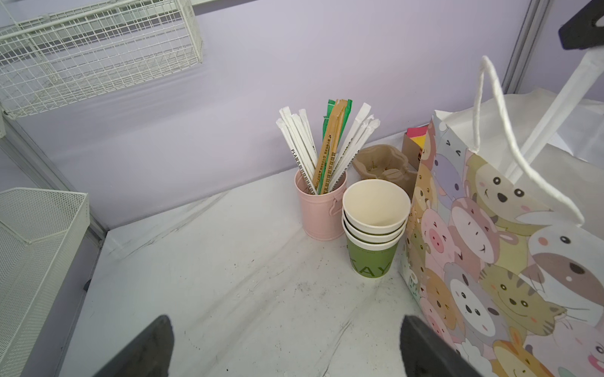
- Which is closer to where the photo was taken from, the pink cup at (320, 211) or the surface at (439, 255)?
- The surface at (439, 255) is closest.
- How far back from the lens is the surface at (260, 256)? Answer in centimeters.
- About 48.9 cm from the camera.
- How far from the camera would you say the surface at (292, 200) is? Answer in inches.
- Close to 23.2 in.
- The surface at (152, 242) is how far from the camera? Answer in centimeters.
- Roughly 55.6 cm from the viewpoint.
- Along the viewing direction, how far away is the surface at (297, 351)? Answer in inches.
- The camera is 14.4 in from the surface at (297, 351).
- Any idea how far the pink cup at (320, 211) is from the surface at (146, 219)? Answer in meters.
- ~0.451 m
